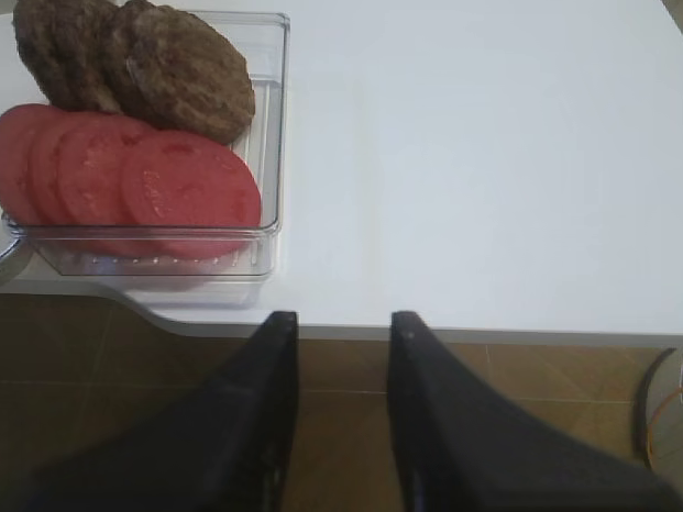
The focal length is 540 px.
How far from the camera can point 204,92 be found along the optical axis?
0.34 metres

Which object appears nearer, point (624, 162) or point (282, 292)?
point (282, 292)

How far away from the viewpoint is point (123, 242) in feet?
0.88

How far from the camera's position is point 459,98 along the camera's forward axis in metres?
0.41

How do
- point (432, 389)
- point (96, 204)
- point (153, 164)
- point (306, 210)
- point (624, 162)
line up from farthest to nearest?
point (624, 162) → point (306, 210) → point (153, 164) → point (96, 204) → point (432, 389)

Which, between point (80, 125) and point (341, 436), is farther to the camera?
point (341, 436)

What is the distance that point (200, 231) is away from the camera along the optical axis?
0.26m

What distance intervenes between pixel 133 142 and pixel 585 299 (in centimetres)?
27.4

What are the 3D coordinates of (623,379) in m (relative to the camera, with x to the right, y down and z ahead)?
(0.585, 0.257, 1.127)

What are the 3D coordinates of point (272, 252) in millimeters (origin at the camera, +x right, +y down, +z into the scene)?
(-41, -2, 317)

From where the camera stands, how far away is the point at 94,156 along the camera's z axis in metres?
0.28

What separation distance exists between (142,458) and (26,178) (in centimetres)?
25.1

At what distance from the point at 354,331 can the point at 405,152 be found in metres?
0.14

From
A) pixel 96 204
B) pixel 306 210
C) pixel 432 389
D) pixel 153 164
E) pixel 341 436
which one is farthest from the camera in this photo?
pixel 341 436

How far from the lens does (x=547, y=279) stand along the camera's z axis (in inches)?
12.56

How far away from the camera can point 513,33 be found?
0.46 m

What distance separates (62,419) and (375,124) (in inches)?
36.37

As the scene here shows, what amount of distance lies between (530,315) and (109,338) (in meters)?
1.01

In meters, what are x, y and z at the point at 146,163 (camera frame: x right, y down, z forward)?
(-0.107, -0.051, 0.298)

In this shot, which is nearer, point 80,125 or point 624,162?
point 80,125

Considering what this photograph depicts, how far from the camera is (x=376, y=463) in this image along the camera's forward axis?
1043mm

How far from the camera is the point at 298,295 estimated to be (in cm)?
30.3

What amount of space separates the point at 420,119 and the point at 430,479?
345mm
